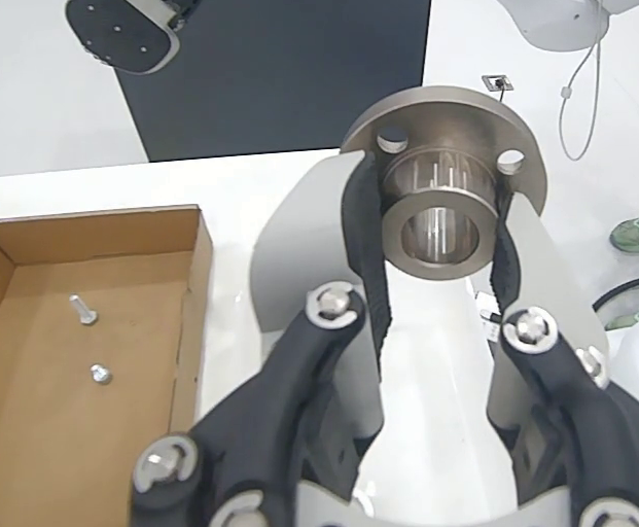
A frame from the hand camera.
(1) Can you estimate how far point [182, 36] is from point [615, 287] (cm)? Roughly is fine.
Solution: Point [615, 287] and point [182, 36] are 136 cm apart.
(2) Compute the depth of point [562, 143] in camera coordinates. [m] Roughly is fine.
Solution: Looking through the camera, point [562, 143] is about 1.81 m away.
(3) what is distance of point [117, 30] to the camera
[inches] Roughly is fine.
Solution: Point [117, 30] lies at roughly 12 in from the camera.
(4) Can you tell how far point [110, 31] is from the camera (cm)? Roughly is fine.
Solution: Looking through the camera, point [110, 31] is about 31 cm away.
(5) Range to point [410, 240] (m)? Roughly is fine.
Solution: The distance between the lens and point [410, 240] is 0.13 m.
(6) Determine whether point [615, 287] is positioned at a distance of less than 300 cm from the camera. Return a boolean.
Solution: true
